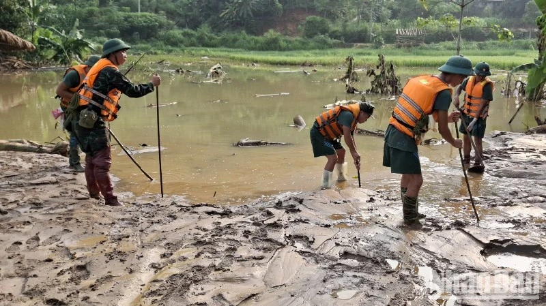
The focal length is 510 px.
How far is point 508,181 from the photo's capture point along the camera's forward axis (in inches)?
282

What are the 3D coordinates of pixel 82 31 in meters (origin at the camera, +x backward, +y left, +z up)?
(-27.91, 10.38, 6.65)

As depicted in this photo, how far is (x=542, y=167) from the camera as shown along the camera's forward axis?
7.57 m

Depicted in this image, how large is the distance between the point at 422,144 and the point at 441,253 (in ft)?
19.4

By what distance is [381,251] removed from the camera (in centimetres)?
421

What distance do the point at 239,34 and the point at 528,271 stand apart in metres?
50.1

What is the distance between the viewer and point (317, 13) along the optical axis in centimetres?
5834

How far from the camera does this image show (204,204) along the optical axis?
5.71 metres

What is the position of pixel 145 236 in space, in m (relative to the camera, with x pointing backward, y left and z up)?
(-4.42, 1.10, -0.72)

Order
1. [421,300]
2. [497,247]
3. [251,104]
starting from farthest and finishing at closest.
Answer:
[251,104]
[497,247]
[421,300]

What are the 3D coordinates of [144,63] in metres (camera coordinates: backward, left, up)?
(-33.12, 8.31, 5.77)

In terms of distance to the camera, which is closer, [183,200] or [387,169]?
[183,200]

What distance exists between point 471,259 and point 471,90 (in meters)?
4.48

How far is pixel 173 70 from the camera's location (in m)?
29.1

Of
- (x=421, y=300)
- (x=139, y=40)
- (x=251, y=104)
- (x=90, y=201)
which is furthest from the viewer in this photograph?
(x=139, y=40)

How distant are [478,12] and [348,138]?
2217 inches

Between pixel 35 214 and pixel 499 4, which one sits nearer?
pixel 35 214

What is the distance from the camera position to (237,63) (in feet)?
113

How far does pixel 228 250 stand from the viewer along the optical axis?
13.4 ft

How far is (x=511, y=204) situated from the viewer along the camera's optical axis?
5.89m

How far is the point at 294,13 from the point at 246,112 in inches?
1867

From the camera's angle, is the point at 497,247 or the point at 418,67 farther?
the point at 418,67

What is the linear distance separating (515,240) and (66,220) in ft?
13.3
